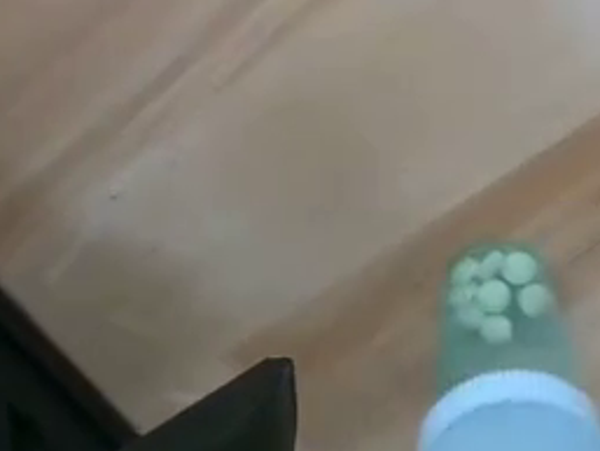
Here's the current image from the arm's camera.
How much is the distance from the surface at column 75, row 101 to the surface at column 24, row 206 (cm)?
Best guess: 2.6 cm.
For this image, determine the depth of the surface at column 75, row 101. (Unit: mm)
About 154 mm from the camera.
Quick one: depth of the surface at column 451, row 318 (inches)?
6.0 in, roughly.
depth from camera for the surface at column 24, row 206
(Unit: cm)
That's 16.5 cm.
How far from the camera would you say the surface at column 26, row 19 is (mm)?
Maybe 150 mm.
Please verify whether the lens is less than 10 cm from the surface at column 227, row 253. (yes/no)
no
